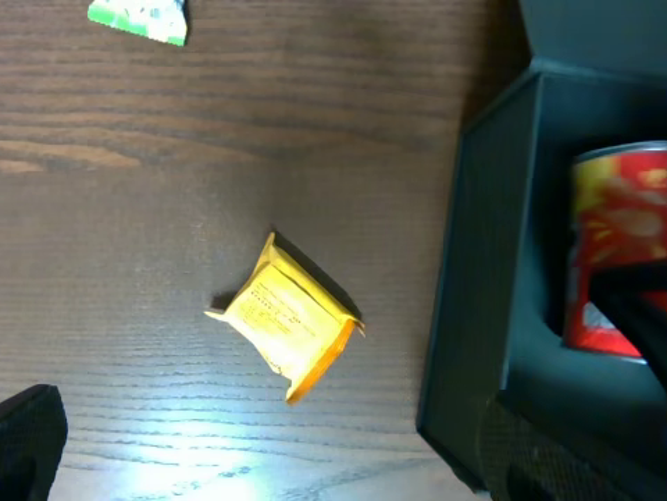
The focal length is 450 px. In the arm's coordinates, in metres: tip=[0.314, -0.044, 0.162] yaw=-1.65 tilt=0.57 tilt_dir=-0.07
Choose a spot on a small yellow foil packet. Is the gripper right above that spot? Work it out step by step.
Small yellow foil packet: at (285, 313)
Spot straight below the gripper: (268, 345)
Gap right in the picture ~ 0.009 m
Gap up in the picture ~ 0.017 m
Picture right, in the arm's axes = (cos(yaw), sin(yaw)) = (cos(-1.65), sin(-1.65)) = (-0.079, -0.997)
Picture up, in the arm's axes = (-sin(yaw), cos(yaw)) = (0.997, -0.079)
Move = gap right * picture right + gap up * picture up = 0.009 * (-0.079, -0.997) + 0.017 * (0.997, -0.079) = (0.016, -0.010) m
New position = tip + move = (0.314, -0.044) + (0.016, -0.010) = (0.330, -0.054) m
Length of the move = sqrt(0.016**2 + (-0.010)**2) = 0.019 m
Lined up (within 0.02 m)? 0.019 < 0.02, so yes
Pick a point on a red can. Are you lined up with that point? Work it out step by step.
Red can: at (644, 180)
Spot straight below the gripper: (268, 345)
Gap right in the picture ~ 0.172 m
Gap up in the picture ~ 0.080 m
Picture right, in the arm's axes = (cos(yaw), sin(yaw)) = (cos(-1.65), sin(-1.65)) = (-0.079, -0.997)
Picture up, in the arm's axes = (-sin(yaw), cos(yaw)) = (0.997, -0.079)
Move = gap right * picture right + gap up * picture up = 0.172 * (-0.079, -0.997) + 0.080 * (0.997, -0.079) = (0.066, -0.178) m
New position = tip + move = (0.314, -0.044) + (0.066, -0.178) = (0.380, -0.222) m
Length of the move = sqrt(0.066**2 + (-0.178)**2) = 0.190 m
Lined up (within 0.02 m)? 0.190 >= 0.02, so no
